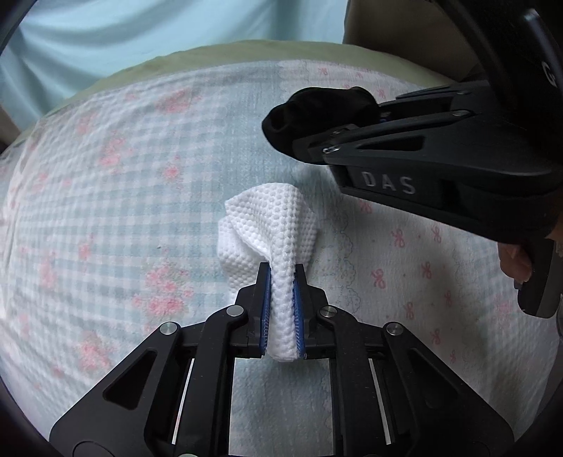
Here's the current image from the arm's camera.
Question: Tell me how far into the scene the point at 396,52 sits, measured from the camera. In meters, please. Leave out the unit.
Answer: 0.323

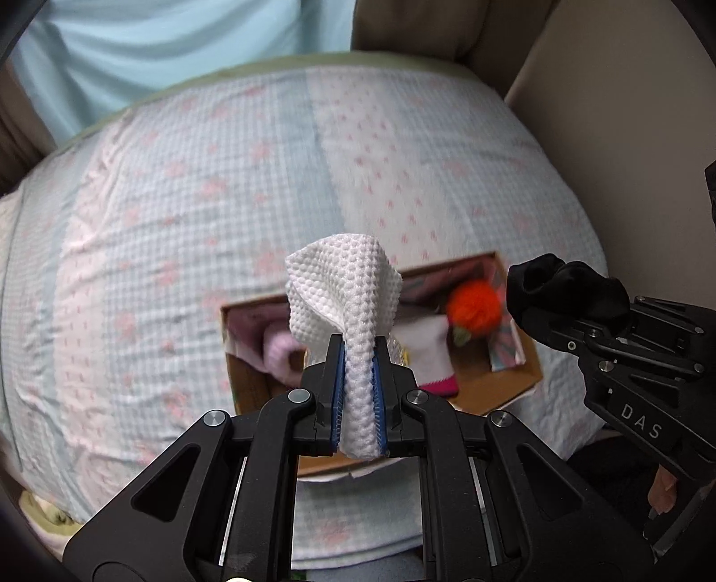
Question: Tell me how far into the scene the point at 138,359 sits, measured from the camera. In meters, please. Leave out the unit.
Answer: 0.294

